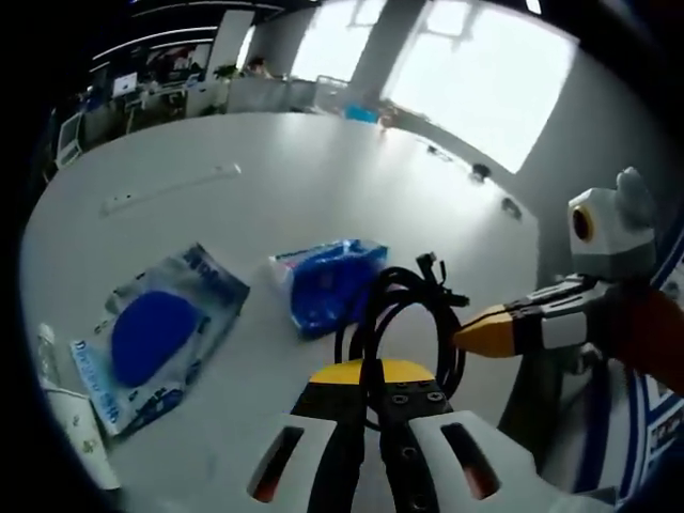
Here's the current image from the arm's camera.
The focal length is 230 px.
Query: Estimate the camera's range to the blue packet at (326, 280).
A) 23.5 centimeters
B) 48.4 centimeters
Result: A)
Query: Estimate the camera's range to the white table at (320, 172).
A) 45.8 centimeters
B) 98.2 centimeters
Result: A)
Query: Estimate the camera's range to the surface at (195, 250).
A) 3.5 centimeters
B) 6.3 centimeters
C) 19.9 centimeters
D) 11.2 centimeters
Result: C)
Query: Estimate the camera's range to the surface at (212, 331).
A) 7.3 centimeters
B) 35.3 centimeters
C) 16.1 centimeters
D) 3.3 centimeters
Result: C)
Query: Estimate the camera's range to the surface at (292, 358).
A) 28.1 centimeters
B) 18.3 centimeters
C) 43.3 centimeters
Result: B)
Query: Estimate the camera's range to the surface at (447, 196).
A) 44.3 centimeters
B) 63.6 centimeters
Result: B)
